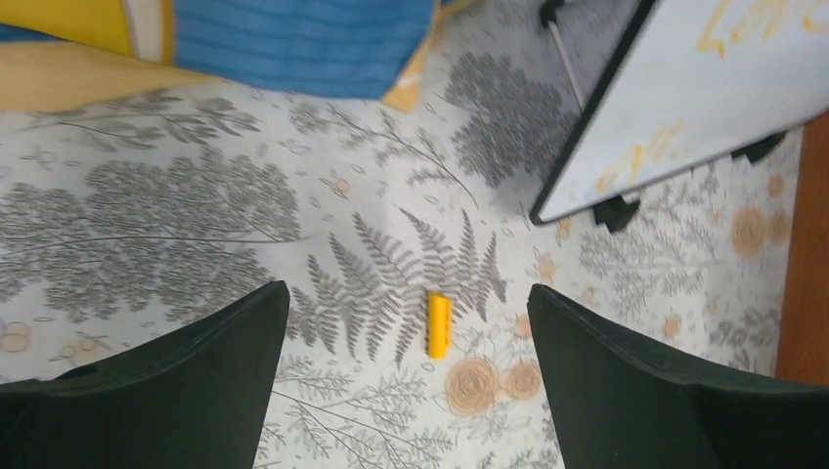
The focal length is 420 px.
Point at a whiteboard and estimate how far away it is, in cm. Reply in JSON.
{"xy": [715, 80], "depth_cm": 21.4}
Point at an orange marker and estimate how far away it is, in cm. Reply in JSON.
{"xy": [439, 302], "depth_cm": 26.6}
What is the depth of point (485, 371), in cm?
28.8
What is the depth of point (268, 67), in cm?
22.8
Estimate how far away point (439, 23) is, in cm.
27.4
